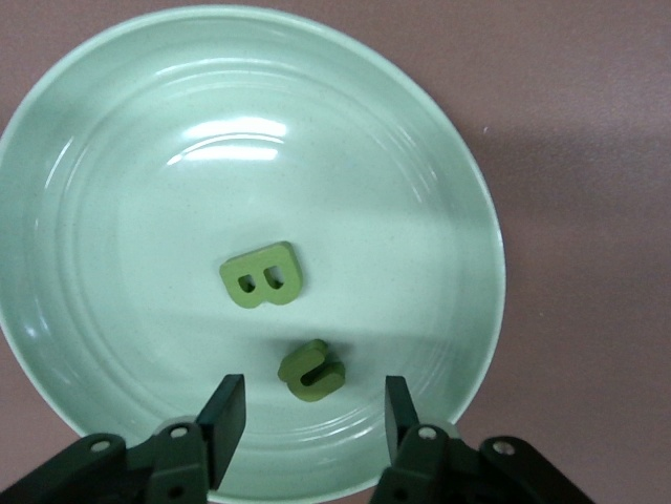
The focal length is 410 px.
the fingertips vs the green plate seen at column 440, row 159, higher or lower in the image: lower
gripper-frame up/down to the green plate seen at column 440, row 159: up 9.8 cm
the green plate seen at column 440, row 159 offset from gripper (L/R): right 4.6 cm
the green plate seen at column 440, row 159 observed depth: 14.0 cm
